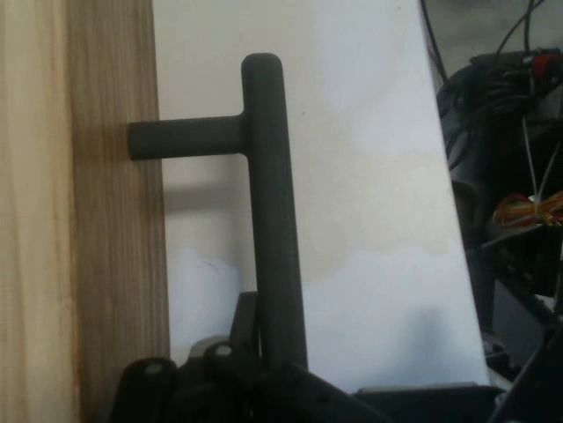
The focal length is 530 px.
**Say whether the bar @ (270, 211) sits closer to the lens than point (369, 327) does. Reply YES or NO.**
YES.

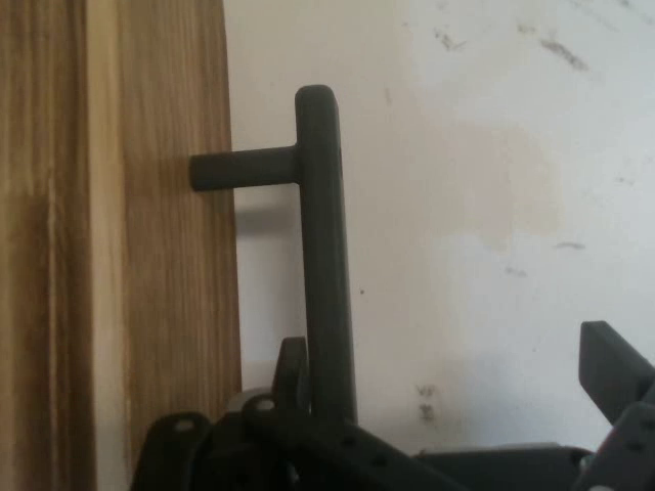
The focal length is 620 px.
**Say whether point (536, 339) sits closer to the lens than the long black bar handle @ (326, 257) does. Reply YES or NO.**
NO.

